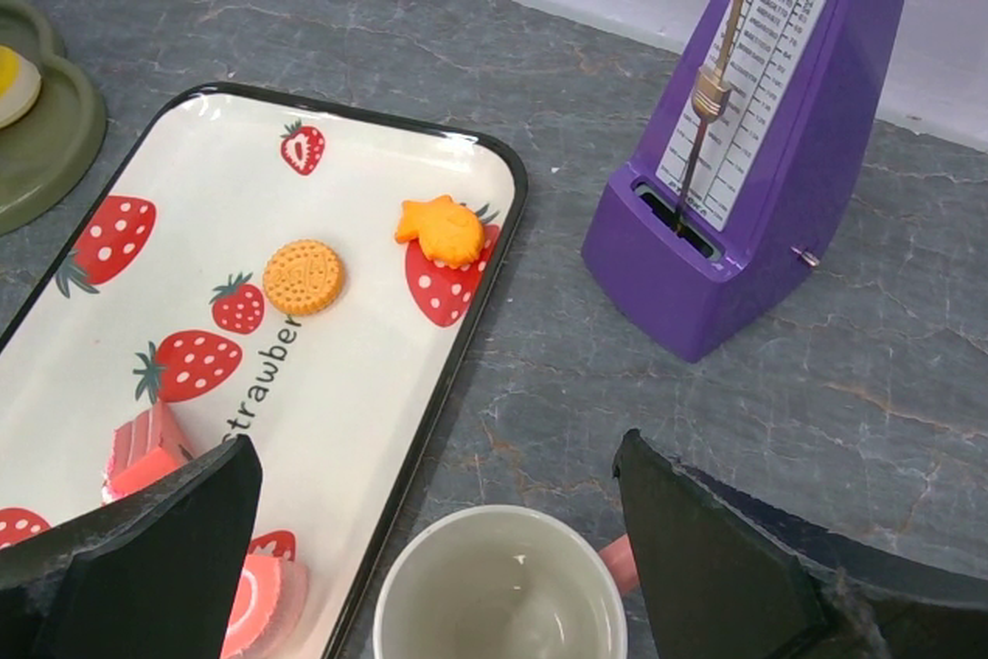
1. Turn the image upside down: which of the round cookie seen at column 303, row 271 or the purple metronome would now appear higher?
the round cookie
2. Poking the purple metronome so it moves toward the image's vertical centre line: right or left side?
right
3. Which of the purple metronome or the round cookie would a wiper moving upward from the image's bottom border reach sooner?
the round cookie
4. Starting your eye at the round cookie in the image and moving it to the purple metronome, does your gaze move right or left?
right
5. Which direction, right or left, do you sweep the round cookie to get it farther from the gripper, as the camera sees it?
left
